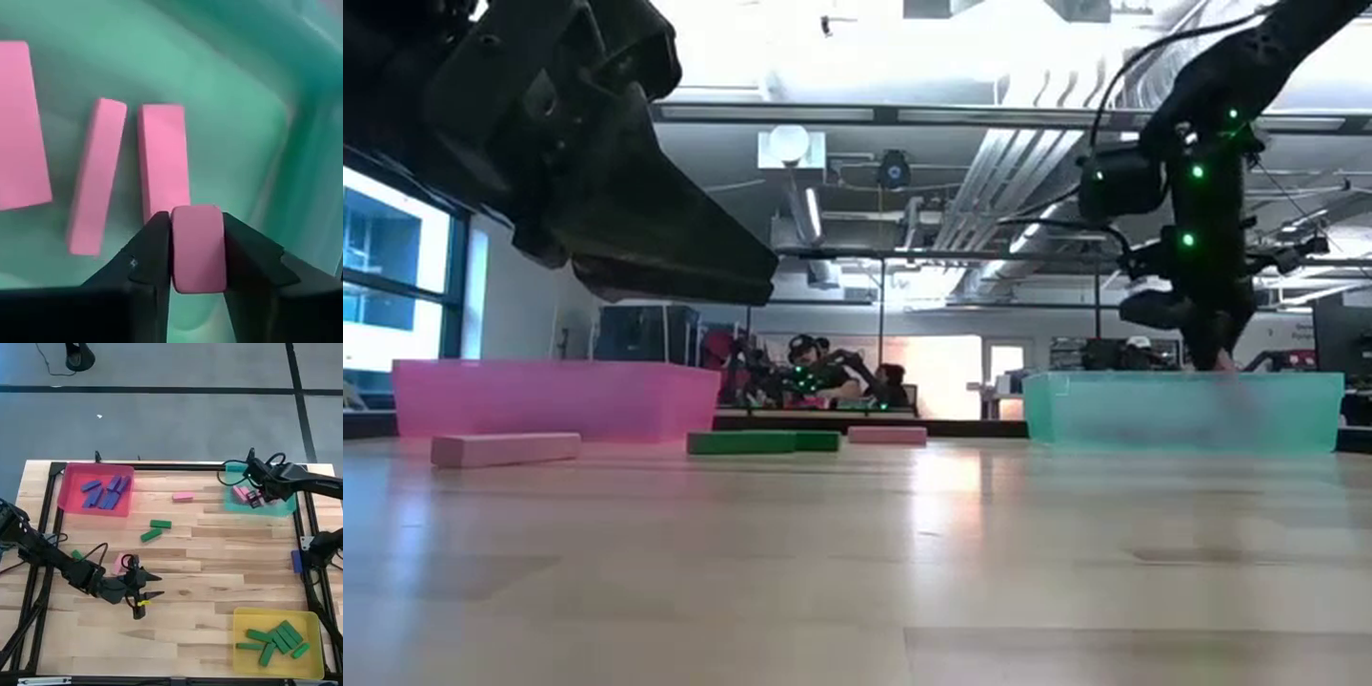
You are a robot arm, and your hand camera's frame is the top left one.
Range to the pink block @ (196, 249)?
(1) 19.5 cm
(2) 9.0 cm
(2)
